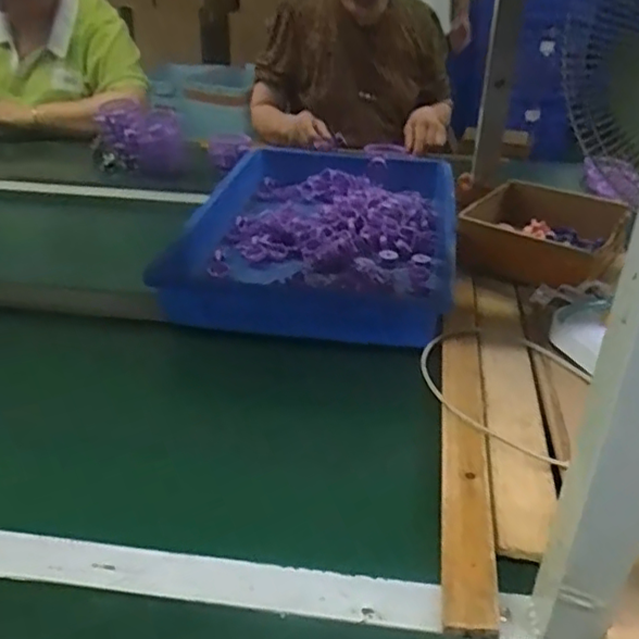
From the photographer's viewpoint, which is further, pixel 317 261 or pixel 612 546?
pixel 317 261

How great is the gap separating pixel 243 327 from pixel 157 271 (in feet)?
0.418

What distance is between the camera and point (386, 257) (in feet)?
3.057

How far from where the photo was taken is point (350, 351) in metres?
0.760

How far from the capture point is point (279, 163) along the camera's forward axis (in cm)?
114.8

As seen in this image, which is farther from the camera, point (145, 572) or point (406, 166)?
point (406, 166)

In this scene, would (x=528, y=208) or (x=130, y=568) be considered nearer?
(x=130, y=568)

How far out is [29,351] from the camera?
2.930 feet

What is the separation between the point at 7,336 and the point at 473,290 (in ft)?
2.036

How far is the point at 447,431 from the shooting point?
62.3cm

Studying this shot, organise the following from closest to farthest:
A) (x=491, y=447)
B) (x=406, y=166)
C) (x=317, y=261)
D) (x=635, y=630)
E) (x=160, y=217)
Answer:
(x=635, y=630) < (x=491, y=447) < (x=317, y=261) < (x=406, y=166) < (x=160, y=217)

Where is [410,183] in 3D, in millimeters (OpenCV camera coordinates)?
(162, -244, 1160)

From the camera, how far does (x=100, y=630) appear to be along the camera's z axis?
17.74 inches

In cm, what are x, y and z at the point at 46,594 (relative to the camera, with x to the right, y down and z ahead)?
(-20.6, 20.8, 48.8)

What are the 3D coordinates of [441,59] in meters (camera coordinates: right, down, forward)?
(0.283, -0.603, 1.501)

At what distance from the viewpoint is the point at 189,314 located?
820 millimetres

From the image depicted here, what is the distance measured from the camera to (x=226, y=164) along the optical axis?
127.5 centimetres

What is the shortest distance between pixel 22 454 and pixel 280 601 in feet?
2.240

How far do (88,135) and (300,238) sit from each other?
71.7 cm

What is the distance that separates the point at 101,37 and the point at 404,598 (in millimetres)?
1273

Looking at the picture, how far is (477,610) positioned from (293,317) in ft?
1.391

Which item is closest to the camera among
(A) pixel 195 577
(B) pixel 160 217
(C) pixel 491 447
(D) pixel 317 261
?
(A) pixel 195 577

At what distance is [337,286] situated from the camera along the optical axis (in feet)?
2.648
